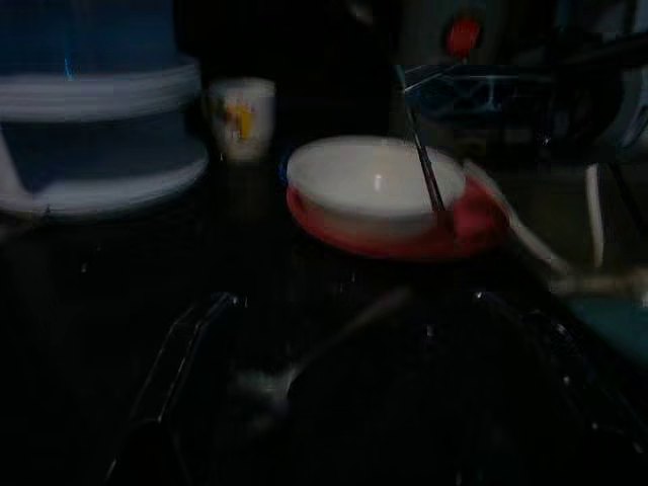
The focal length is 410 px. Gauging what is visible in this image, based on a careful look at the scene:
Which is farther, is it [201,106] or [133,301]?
[201,106]

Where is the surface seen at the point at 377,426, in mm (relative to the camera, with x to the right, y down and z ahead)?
(28, 98, 217)

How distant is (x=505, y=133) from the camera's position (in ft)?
0.719

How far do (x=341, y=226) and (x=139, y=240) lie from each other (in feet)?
0.574

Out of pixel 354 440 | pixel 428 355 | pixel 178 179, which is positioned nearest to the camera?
pixel 354 440

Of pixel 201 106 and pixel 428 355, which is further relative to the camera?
pixel 201 106

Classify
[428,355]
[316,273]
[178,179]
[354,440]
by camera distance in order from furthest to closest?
[178,179]
[316,273]
[428,355]
[354,440]

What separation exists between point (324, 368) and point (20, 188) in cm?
31.8

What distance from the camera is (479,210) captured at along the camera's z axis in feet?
1.344

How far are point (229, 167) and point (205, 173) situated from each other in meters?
0.033

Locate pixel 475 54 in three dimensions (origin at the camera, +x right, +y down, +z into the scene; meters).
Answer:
(0.171, -0.212, 0.463)

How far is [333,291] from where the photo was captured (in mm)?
315

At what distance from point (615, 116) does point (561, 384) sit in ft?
0.623

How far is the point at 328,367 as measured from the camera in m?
0.250

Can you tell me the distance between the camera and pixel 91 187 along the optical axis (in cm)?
39.1

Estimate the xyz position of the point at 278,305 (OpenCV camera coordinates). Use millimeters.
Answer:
(-33, 46, 296)

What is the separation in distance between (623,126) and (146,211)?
37.8 centimetres

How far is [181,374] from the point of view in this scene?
0.236 ft

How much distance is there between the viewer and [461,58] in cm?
45.9

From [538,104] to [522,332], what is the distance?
0.170 meters

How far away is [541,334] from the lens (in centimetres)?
8.2

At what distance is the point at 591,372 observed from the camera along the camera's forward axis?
0.239 ft
